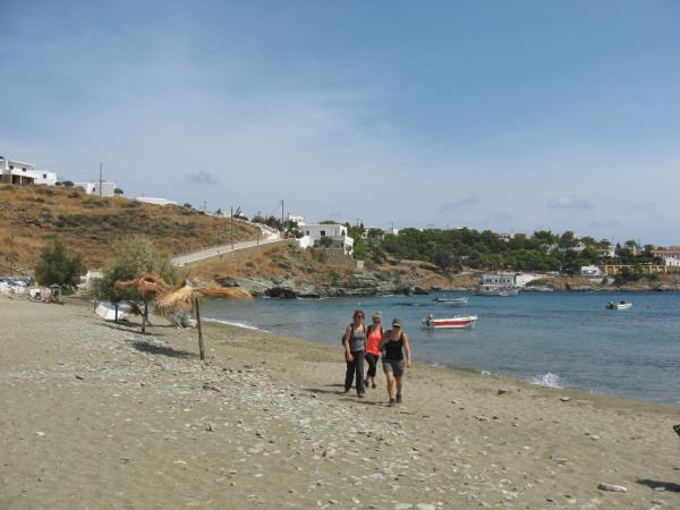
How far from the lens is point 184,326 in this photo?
1176 inches

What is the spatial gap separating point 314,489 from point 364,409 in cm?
543

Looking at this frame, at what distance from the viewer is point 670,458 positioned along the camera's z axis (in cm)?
980

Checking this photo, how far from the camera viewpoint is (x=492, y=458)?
350 inches

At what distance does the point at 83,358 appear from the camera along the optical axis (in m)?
14.4

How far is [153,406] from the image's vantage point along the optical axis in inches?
396

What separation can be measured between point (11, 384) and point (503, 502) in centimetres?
845

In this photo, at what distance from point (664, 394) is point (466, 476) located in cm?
1401

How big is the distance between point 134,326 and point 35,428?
20.1 metres

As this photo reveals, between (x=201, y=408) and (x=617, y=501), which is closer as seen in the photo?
(x=617, y=501)

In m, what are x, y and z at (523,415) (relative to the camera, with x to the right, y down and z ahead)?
(3.92, 3.44, 13.22)

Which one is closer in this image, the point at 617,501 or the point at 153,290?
the point at 617,501

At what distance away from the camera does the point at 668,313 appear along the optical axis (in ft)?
253

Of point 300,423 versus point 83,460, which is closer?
point 83,460

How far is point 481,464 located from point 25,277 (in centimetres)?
6416

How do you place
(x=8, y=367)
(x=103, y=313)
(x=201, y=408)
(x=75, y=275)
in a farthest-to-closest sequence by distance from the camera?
1. (x=75, y=275)
2. (x=103, y=313)
3. (x=8, y=367)
4. (x=201, y=408)

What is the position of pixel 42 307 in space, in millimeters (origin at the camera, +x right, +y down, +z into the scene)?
(-15549, 2754, 32250)

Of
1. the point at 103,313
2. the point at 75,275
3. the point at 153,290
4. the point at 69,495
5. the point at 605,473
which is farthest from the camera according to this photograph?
the point at 75,275

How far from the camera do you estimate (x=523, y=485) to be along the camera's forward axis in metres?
7.57

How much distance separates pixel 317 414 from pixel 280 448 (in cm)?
257

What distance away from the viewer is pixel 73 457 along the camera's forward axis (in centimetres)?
719

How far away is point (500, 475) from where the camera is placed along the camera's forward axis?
314 inches

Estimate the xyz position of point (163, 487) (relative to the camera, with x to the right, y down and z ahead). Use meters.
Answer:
(-1.85, 2.44, 6.48)
